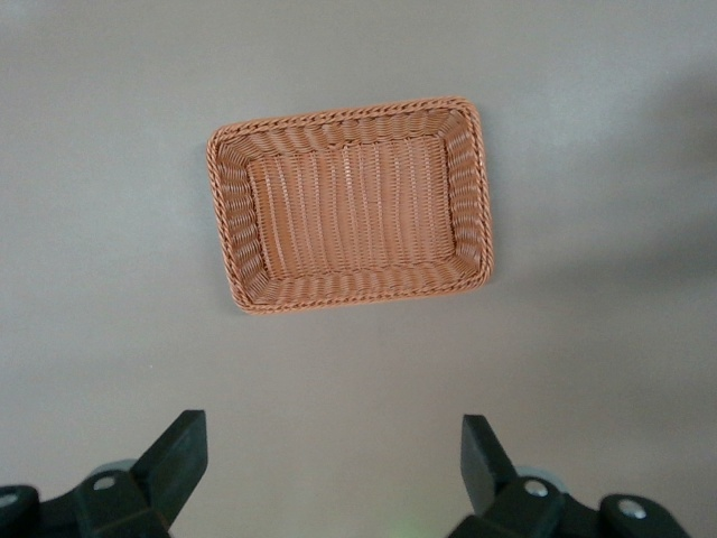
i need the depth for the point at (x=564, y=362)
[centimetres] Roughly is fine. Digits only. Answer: 64
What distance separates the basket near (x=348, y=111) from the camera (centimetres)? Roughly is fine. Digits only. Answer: 53
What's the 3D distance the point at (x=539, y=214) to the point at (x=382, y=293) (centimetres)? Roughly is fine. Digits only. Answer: 25
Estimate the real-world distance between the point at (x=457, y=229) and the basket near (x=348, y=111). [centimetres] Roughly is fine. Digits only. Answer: 21
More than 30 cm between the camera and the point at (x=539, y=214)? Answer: yes
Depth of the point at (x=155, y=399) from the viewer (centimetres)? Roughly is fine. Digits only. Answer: 66
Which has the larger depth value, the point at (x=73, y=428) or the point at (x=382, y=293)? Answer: point at (x=73, y=428)
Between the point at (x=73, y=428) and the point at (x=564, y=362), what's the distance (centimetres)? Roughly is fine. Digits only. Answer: 76
